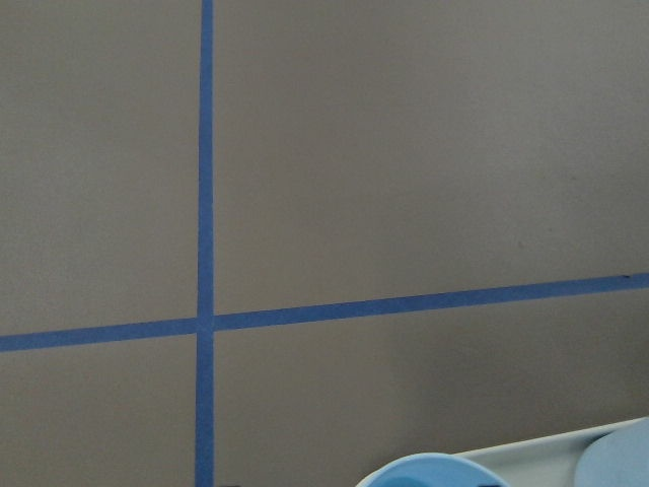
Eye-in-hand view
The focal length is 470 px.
### Work out whether pixel (366, 174) or pixel (241, 428) is the more distant one.
pixel (366, 174)

### Distance, pixel (589, 197) to pixel (565, 182) in inches? Number only.
0.7

### Say how far pixel (167, 322) is from pixel (241, 428). Measure in inches. Number only.
3.1

### From pixel (449, 188), how far is pixel (98, 290) in inches? Number only.
9.5

### How much distance separates the camera from pixel (98, 290) in inches? Number only.
11.6

### Give me the range from the camera to pixel (589, 197). Measure in inches. Number only.
12.8

### Compute the depth of pixel (167, 322) in camera coordinates. Measure in inches. Number only.
11.2

